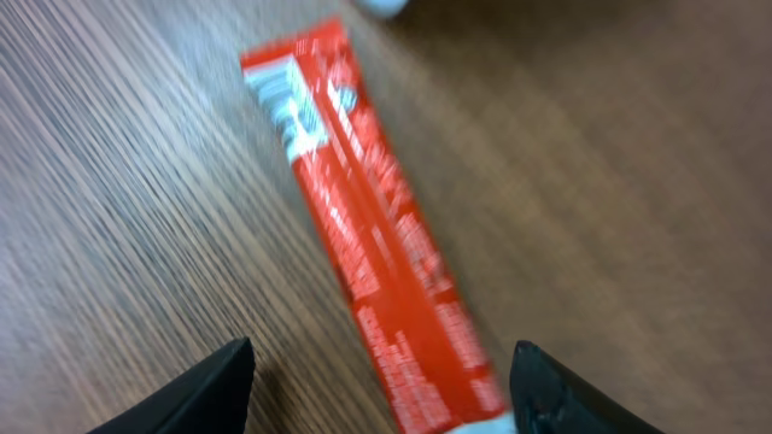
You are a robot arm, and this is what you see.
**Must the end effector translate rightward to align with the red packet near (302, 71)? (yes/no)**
no

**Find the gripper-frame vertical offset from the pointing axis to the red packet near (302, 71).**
Up 6.2 centimeters.

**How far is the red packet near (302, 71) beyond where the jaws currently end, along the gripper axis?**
Roughly 5.4 centimeters.

